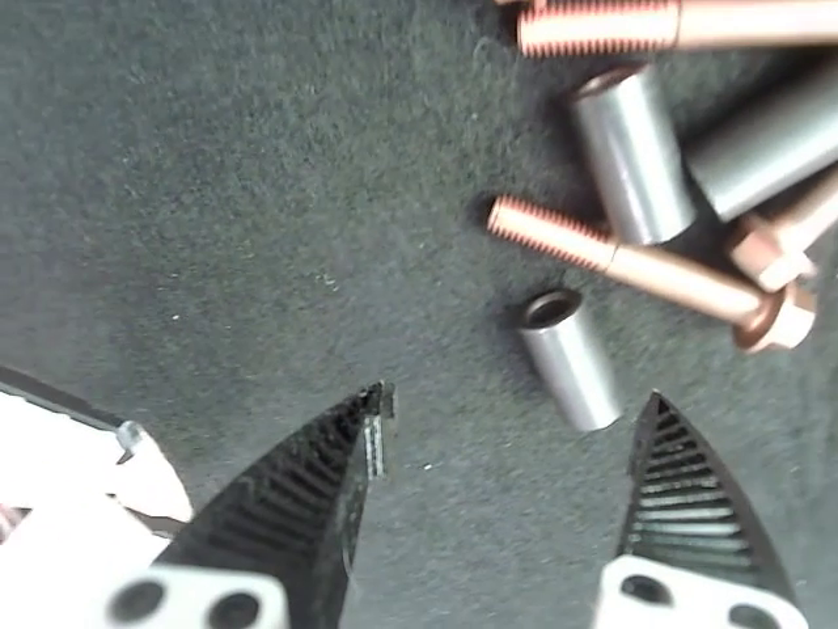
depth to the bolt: 15.0 cm.
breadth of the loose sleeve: 1.9 cm.
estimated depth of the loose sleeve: 16.6 cm.
